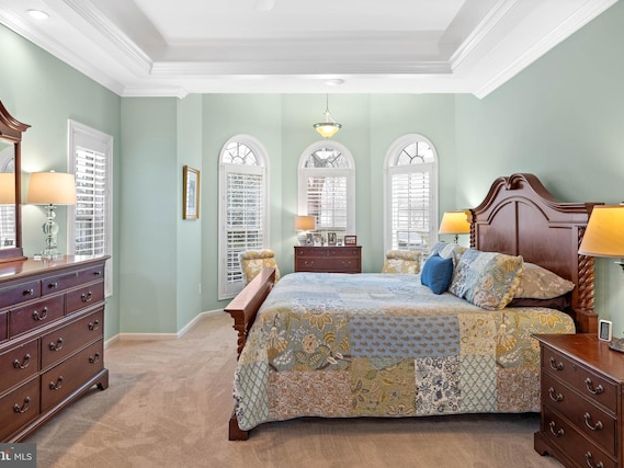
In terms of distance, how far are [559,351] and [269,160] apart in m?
5.12

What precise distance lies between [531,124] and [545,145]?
31 centimetres

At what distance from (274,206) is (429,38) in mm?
3440

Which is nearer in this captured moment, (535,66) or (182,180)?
(535,66)

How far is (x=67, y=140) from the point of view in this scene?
3.68m

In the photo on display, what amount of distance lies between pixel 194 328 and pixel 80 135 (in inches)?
105

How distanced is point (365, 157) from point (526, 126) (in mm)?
3204

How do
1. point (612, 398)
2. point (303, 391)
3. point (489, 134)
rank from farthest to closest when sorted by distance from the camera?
point (489, 134), point (303, 391), point (612, 398)

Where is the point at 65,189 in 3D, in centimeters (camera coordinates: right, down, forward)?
(-194, -35, 316)

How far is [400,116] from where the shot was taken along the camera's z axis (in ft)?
20.8

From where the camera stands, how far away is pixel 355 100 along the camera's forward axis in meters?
6.62

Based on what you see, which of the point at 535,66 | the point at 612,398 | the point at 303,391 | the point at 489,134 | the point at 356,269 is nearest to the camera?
the point at 612,398

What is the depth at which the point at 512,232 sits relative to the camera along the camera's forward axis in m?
3.59

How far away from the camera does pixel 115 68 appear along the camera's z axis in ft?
13.1

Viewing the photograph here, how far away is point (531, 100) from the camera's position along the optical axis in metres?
3.57

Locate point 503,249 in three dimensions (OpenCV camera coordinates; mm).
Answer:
(1790, 144, 3761)

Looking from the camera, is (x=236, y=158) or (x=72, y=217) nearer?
(x=72, y=217)

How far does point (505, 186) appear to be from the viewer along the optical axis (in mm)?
3720

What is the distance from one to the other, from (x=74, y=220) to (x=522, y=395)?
157 inches

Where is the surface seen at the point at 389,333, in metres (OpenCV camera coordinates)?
(0.51, 0.65, 2.63)

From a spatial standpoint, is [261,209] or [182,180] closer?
[182,180]

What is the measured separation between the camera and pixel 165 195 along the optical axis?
4630 millimetres

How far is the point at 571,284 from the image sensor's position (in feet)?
9.12
